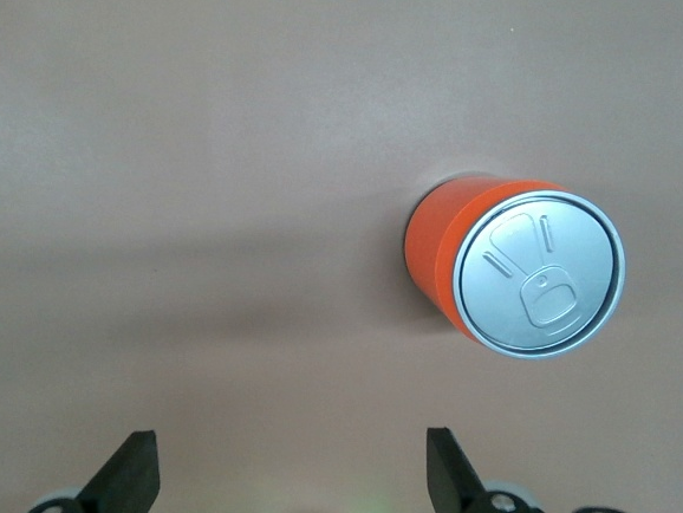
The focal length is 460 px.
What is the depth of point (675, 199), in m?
0.614
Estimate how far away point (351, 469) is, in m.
0.708
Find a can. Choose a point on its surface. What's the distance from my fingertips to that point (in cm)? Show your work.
Where the fingertips would meet: pixel (293, 435), depth ≈ 16.4 cm
Can: pixel (515, 258), depth ≈ 42.5 cm
Forward = object depth - fingertip depth = 42.5 - 16.4 = 26.1 cm
Right of the fingertips ≈ 19.0 cm
Down from the fingertips ≈ -7.0 cm
Straight-line distance = √(forward² + right² + down²) = √(26.1² + 19.0² + (-7.0)²) = 33.0 cm
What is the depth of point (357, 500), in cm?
72.1
